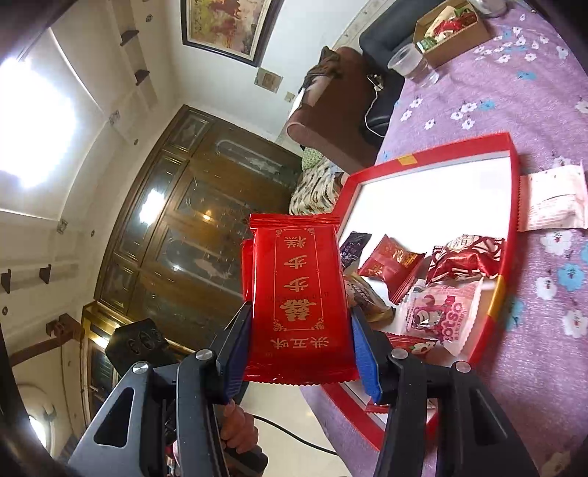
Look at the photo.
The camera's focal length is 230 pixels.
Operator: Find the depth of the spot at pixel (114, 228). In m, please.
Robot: around 2.388 metres
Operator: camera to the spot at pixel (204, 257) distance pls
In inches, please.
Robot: around 113.1 inches
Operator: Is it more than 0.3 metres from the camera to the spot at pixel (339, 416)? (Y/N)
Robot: N
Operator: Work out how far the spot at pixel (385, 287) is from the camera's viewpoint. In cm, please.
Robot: around 21.5 centimetres
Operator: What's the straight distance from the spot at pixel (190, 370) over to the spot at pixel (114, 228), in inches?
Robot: around 137.4 inches
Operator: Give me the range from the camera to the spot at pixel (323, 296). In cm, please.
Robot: around 11.6 centimetres
